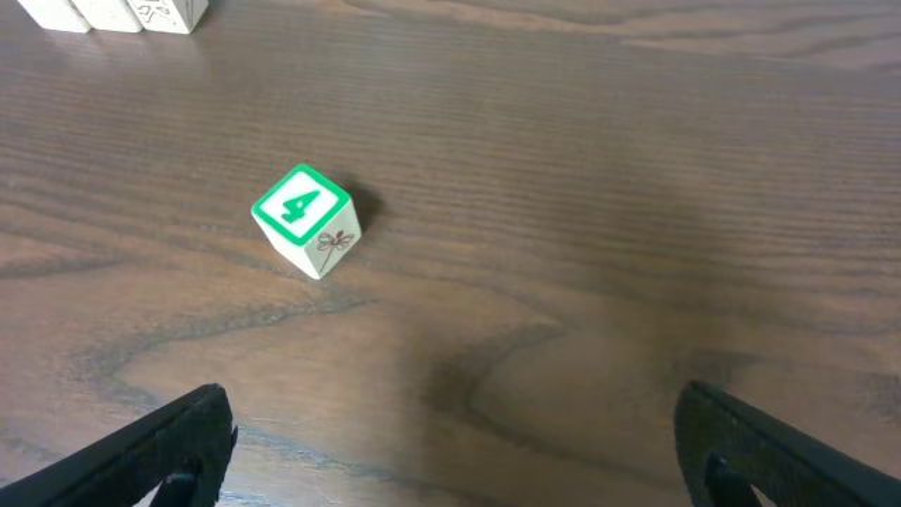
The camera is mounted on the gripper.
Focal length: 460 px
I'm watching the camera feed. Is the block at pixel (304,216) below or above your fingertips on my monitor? above
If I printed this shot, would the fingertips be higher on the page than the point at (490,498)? yes
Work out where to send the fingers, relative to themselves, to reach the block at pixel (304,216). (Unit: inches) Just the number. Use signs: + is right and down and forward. [-2.2, -0.4, +3.7]
